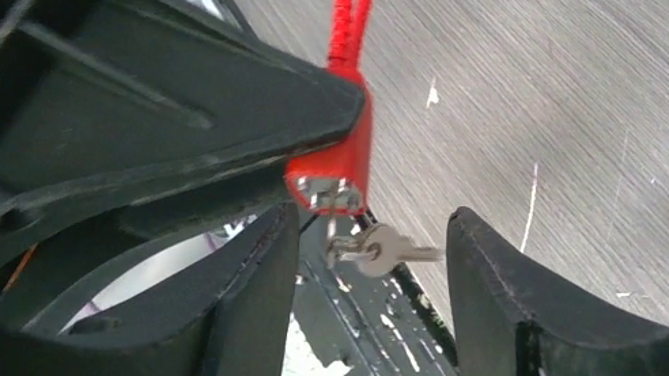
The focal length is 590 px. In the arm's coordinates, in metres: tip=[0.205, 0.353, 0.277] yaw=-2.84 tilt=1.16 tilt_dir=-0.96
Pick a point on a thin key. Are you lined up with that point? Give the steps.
Thin key: pixel (389, 249)
Where the gripper would land if it went straight down: (615, 241)
Error right in the picture ≈ -0.012 m
Error up in the picture ≈ -0.007 m
Picture right, in the arm's axes = (cos(yaw), sin(yaw)) = (cos(-2.84), sin(-2.84)) = (-0.955, -0.297)
Picture up, in the arm's axes = (-sin(yaw), cos(yaw)) = (0.297, -0.955)
Move = error right * picture right + error up * picture up = -0.012 * (-0.955, -0.297) + (-0.007) * (0.297, -0.955) = (0.009, 0.010) m
Target = tip + move = (0.205, 0.353) + (0.009, 0.010) = (0.214, 0.363) m
Length of the move = sqrt(0.009^2 + 0.010^2) = 0.013 m
Lined up (within 0.02 m)? 0.013 < 0.02, so yes
